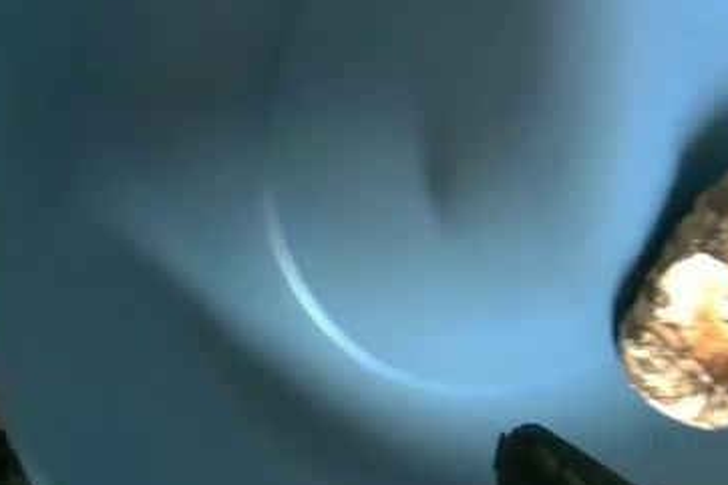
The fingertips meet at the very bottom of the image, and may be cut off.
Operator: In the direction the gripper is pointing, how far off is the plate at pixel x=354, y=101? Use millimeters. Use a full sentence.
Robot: Projected onto the approach axis, the distance from the fingertips to the plate at pixel x=354, y=101 comes to 46 mm.
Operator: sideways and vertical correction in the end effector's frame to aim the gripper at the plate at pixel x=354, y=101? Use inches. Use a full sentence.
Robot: The in-plane displacement from the gripper axis to the plate at pixel x=354, y=101 amounts to 0.6 in to the right and 1.6 in up.
